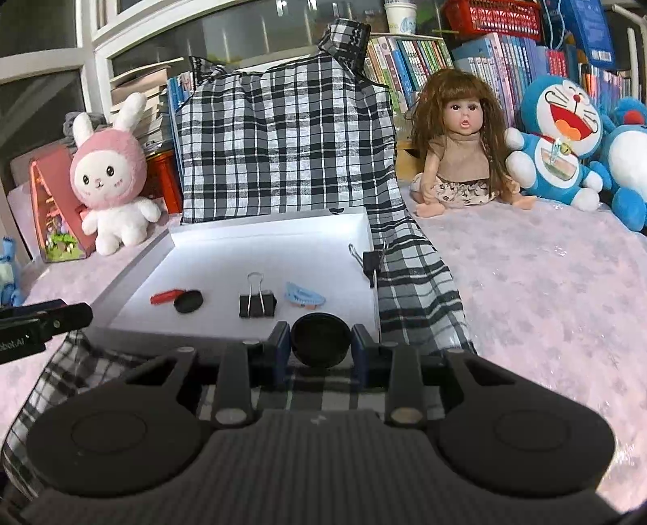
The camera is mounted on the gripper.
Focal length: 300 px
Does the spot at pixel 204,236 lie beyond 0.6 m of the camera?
no
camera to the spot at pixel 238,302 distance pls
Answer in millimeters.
297 mm
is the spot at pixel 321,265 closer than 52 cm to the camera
yes
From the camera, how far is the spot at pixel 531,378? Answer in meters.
0.169 m
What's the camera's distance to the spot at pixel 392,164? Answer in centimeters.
47.2 cm
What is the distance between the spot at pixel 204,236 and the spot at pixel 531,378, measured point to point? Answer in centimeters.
43.5 cm
